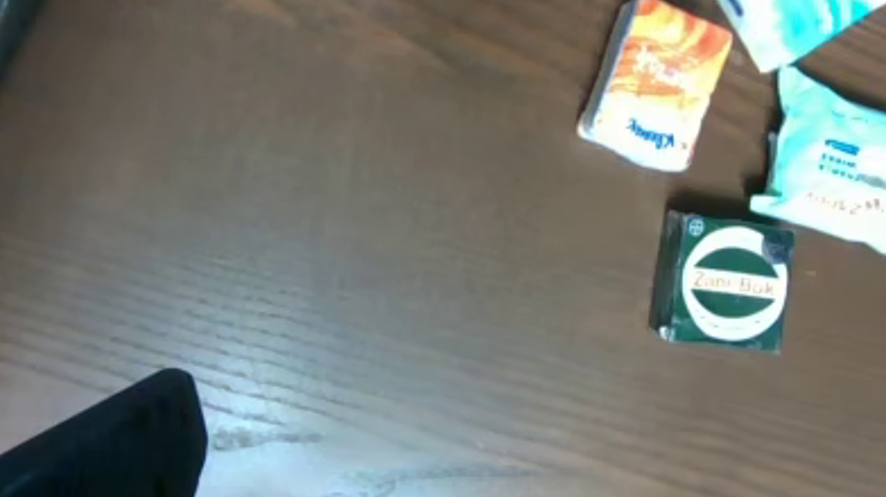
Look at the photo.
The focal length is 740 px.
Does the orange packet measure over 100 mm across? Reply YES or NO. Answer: NO
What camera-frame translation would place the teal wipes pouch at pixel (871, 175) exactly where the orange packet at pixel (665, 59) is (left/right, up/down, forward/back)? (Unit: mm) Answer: 107 mm left / 56 mm up / 18 mm back
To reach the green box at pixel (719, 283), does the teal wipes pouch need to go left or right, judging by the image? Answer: Left
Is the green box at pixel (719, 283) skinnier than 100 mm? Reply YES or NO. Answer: YES
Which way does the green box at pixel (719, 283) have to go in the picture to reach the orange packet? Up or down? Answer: Up
